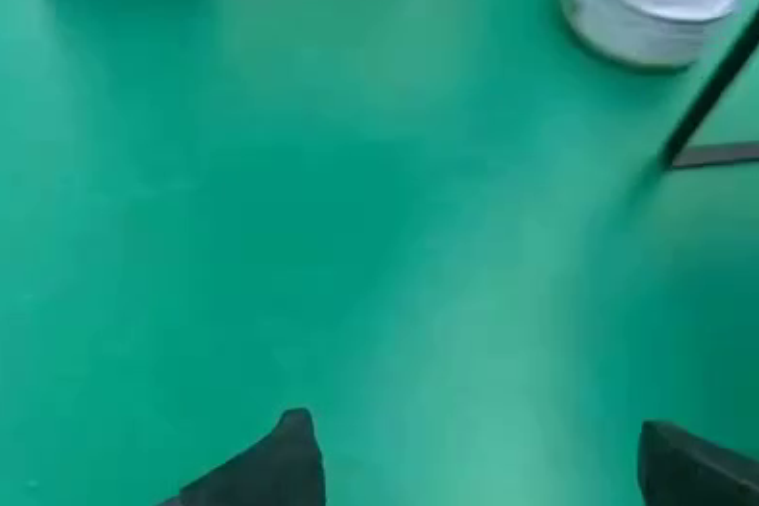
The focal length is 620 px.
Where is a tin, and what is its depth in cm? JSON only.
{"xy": [646, 16], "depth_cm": 28.9}
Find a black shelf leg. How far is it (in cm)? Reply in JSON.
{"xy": [734, 74], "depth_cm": 23.8}
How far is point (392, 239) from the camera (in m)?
0.25
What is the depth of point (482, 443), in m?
0.22
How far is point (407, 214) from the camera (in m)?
0.26
